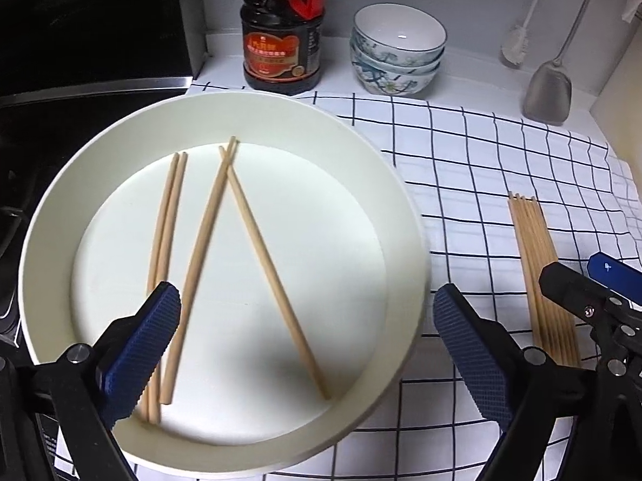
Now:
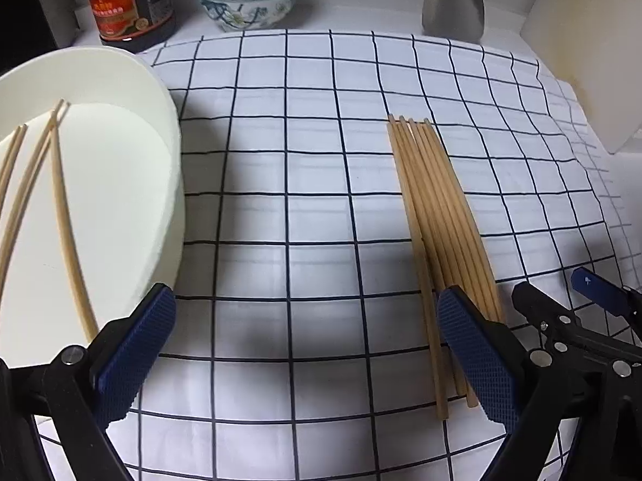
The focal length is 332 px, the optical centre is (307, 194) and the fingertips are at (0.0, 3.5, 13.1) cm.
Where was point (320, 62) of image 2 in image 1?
[457, 138]
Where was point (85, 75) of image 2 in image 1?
[270, 120]
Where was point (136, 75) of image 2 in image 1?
[337, 135]
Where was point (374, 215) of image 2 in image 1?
[503, 273]
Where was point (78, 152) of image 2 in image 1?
[264, 194]
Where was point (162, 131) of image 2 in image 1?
[360, 192]
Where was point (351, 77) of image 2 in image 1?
[480, 154]
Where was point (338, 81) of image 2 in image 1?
[471, 157]
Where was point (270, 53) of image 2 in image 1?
[419, 124]
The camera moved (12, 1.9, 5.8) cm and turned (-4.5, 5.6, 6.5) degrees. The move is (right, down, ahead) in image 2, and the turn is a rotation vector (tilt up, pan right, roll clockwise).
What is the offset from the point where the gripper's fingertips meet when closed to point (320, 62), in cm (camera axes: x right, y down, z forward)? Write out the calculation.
In image 1: (457, 138)
Lens distortion: too large to triangulate
Estimated depth ≈ 31.4 cm
Right of the camera ≈ 1.3 cm
Down from the camera ≈ -13.3 cm
Offset = (right, down, depth) − fingertips = (1.3, -13.3, 31.4) − (0.0, 3.5, 13.1) = (1.3, -16.8, 18.3) cm
Would closing now pinch that exact spot? no
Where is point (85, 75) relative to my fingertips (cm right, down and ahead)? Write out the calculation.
In image 1: (270, 120)
Lens distortion: too large to triangulate
Estimated depth ≈ 22.3 cm
Right of the camera ≈ -18.8 cm
Down from the camera ≈ -10.2 cm
Offset = (right, down, depth) − fingertips = (-18.8, -10.2, 22.3) − (0.0, 3.5, 13.1) = (-18.8, -13.7, 9.2) cm
Would closing now pinch that exact spot? no
